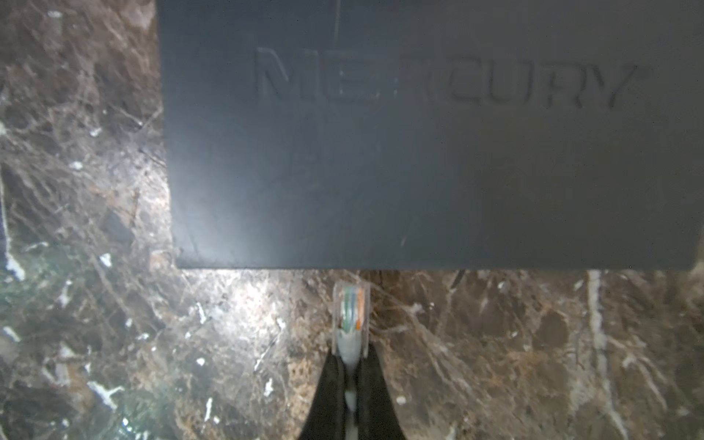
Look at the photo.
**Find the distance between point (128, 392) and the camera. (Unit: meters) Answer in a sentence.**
The estimated depth of point (128, 392) from the camera is 0.102 metres.

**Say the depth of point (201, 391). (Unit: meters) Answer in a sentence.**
The distance between the camera and point (201, 391) comes out to 0.103 metres.

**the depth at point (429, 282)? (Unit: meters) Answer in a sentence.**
From where the picture was taken, point (429, 282) is about 0.100 metres away.

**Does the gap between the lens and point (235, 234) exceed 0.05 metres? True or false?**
true

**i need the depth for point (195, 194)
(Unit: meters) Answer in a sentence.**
From the viewpoint of this photo, point (195, 194) is 0.068 metres away.

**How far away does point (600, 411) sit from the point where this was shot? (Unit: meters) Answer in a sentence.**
The range from the camera to point (600, 411) is 0.112 metres.

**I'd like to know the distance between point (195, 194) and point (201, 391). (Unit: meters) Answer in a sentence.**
The real-world distance between point (195, 194) and point (201, 391) is approximately 0.084 metres.

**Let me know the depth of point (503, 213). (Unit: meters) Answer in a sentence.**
Point (503, 213) lies at roughly 0.072 metres from the camera.

